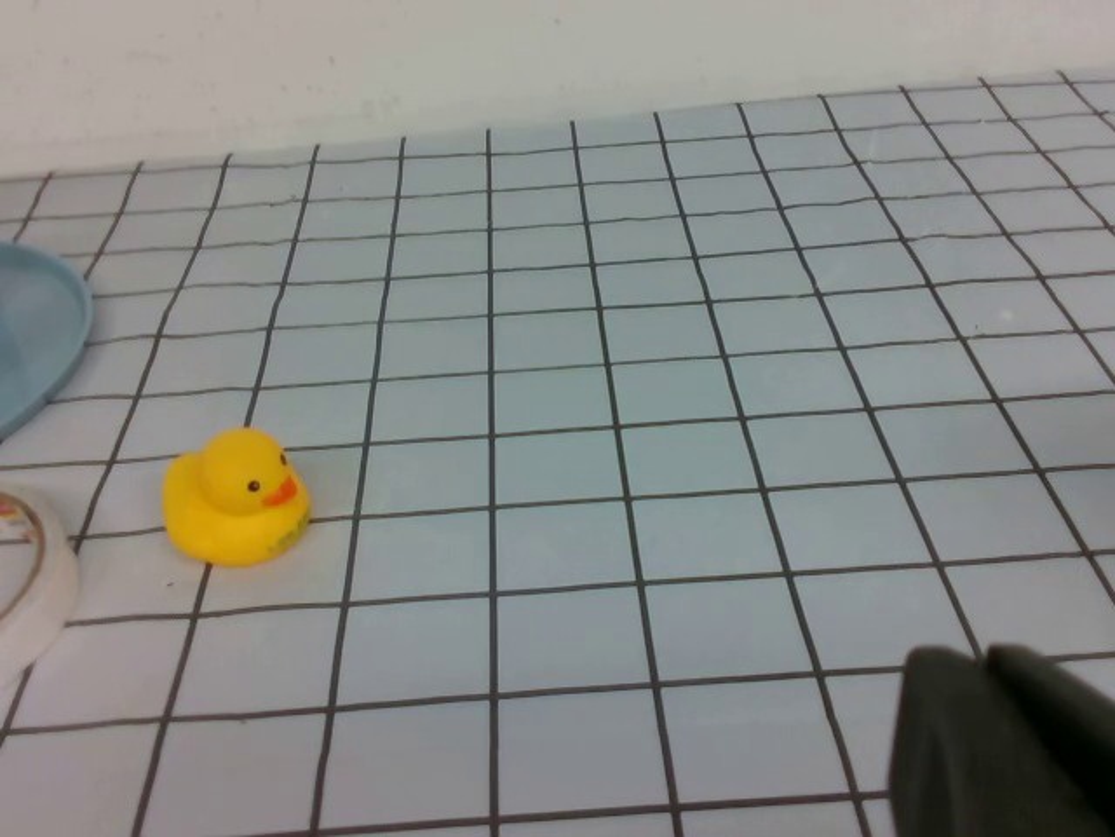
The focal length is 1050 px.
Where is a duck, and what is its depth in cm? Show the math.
Position in the image: (234, 496)
Endpoints: (171, 538), (293, 469)
Apparent size = √((293 − 171)² + (538 − 469)²) = 140 px
Actual size ≈ 4.2 cm
Distance from the camera = focal length × actual size / apparent size = 1050 × 4.2 / 140 = 31.5 cm
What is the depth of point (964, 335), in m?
0.414
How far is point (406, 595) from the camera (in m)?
0.322
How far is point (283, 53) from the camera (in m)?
0.513
